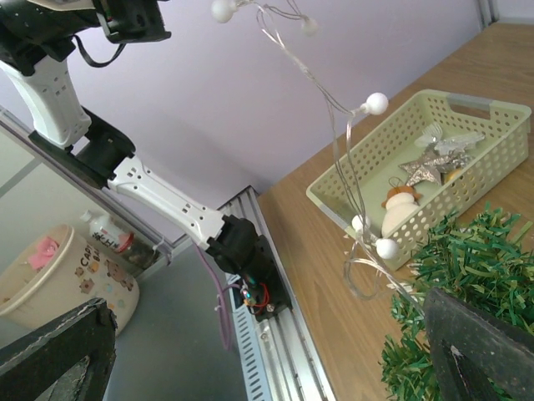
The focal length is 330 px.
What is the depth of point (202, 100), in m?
0.75
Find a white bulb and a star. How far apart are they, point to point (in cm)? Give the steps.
White bulb: at (386, 246), depth ≈ 43.7 cm
Star: at (425, 169), depth ≈ 55.6 cm
Difference in the image plane ≈ 16.1 cm
Depth difference = 55.6 − 43.7 = 11.9 cm
Straight-line distance = √(difference in the image plane² + depth difference²) = √(16.1² + 11.9²) = 20.0 cm
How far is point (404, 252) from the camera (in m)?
0.47
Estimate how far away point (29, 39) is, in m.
0.29
